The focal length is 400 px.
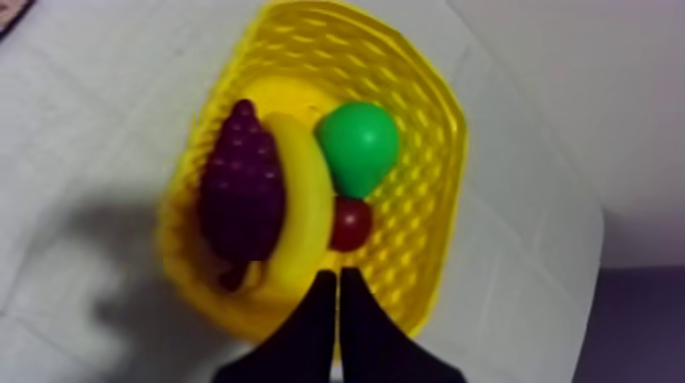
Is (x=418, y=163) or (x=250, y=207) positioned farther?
(x=418, y=163)

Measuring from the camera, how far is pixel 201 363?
256 mm

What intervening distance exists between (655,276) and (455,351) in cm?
66.5

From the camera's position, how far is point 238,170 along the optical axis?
24.0cm

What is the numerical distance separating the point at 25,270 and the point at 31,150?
8.3cm

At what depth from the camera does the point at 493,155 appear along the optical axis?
456 millimetres

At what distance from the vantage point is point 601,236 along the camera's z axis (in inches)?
23.90

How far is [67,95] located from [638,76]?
59.9 centimetres

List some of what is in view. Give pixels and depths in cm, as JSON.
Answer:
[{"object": "small red fruit", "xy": [350, 224], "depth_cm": 29.5}, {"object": "green pear", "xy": [356, 143], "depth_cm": 29.0}, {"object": "yellow basket", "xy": [432, 132], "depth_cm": 30.4}, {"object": "banana", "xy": [302, 213], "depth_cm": 26.6}]

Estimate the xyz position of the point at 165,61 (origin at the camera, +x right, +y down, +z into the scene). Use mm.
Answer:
(-145, -102, 270)

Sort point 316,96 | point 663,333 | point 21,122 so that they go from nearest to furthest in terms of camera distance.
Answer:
point 21,122 → point 316,96 → point 663,333

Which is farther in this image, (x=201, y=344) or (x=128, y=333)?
(x=201, y=344)

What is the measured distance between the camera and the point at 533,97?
507 millimetres

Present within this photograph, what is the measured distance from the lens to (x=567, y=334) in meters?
0.518

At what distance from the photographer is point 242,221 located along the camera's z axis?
240 mm

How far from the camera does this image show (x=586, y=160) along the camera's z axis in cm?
55.2

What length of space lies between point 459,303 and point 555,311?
0.215 m

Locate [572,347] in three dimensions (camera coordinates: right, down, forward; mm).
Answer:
(348, 247, 527)
